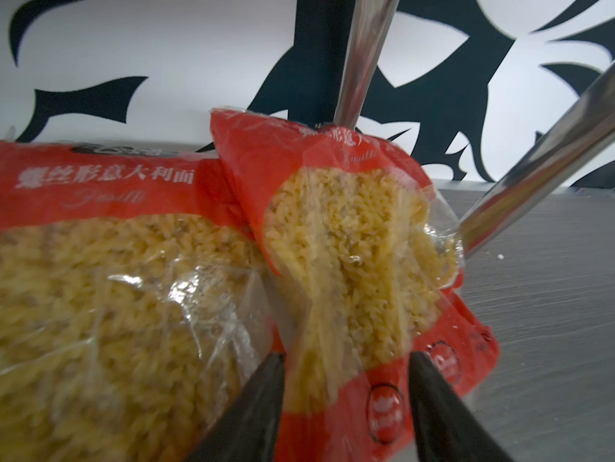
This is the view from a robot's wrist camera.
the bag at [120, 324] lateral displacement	9.1 cm to the left.
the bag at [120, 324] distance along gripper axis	1.4 cm.
